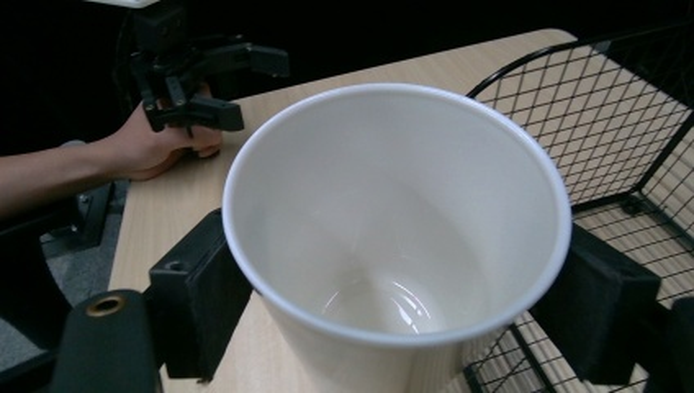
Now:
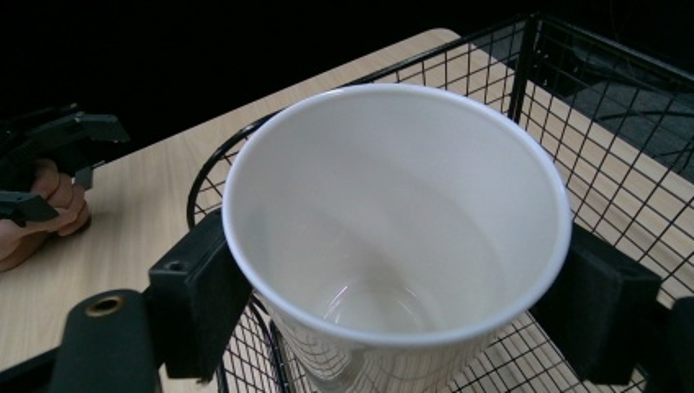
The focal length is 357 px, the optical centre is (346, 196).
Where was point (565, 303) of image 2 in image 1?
on the gripper
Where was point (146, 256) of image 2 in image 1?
hidden
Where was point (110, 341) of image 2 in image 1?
on the gripper
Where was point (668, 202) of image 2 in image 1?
out of view
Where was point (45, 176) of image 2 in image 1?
[205, 96]
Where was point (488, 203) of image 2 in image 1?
moved
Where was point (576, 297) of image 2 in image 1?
on the gripper
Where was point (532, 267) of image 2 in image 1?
on the gripper
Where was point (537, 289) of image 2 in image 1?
on the gripper
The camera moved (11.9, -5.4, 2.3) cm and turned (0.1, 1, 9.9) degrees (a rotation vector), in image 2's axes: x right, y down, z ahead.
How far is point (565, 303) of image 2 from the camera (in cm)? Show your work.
Same point in image 1: it moves with the camera, so can't triangulate
Depth ≈ 7.5 cm
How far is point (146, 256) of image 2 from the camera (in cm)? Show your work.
Same point in image 1: hidden, so can't triangulate
Depth ≈ 34.0 cm
